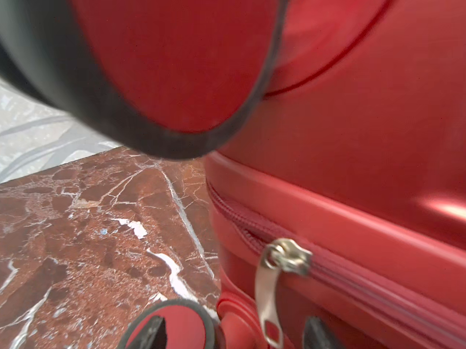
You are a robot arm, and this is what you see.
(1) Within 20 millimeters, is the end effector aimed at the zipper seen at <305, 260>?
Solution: No
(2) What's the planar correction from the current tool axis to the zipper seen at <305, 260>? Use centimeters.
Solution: Right by 2.6 centimeters, up by 2.4 centimeters
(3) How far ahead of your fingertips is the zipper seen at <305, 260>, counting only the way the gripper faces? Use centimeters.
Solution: 0.7 centimeters
